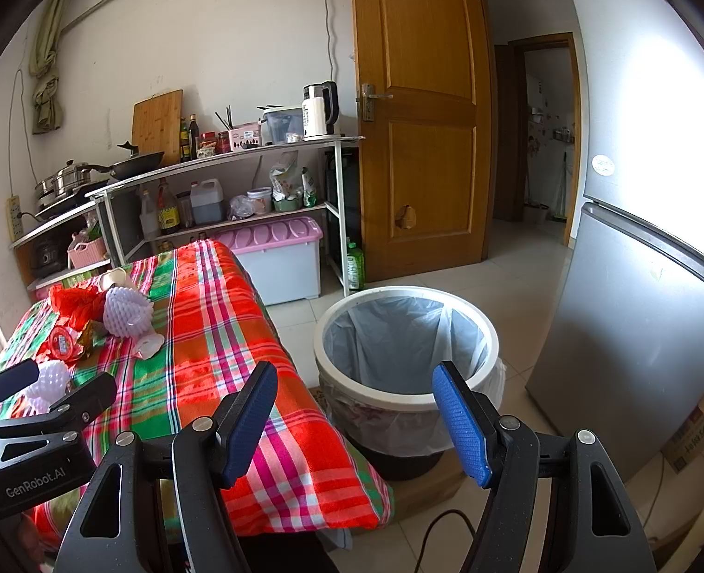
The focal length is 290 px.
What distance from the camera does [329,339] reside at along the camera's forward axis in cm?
38.9

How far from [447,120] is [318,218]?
0.873 meters

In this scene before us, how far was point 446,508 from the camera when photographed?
1.617ft

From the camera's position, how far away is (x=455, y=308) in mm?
425

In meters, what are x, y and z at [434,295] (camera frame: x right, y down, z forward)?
(0.133, 0.015, 0.449)

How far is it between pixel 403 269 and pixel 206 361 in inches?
51.74

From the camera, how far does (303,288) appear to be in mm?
1305

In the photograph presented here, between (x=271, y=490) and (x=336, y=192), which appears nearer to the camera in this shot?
(x=271, y=490)

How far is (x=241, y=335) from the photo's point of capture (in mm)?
295

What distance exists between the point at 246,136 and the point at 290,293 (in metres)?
0.742

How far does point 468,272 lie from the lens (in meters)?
1.542

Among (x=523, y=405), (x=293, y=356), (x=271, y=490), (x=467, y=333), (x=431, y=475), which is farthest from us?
(x=293, y=356)

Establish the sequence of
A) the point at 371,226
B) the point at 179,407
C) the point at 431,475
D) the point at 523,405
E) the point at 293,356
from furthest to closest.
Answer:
the point at 371,226 > the point at 293,356 > the point at 523,405 > the point at 431,475 > the point at 179,407

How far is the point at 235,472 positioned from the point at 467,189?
1600 millimetres

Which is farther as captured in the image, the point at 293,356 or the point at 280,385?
the point at 293,356

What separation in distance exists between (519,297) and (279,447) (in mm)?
1457

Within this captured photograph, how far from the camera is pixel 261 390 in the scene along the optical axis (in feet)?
0.306

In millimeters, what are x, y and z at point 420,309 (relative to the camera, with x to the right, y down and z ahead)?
(113, 38, 464)

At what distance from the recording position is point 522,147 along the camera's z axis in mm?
2256

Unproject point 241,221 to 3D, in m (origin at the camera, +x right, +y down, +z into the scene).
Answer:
(-0.537, -0.316, 1.295)

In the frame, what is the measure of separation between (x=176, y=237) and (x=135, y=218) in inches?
10.13

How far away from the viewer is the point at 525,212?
2.566m

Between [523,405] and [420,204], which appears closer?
[523,405]
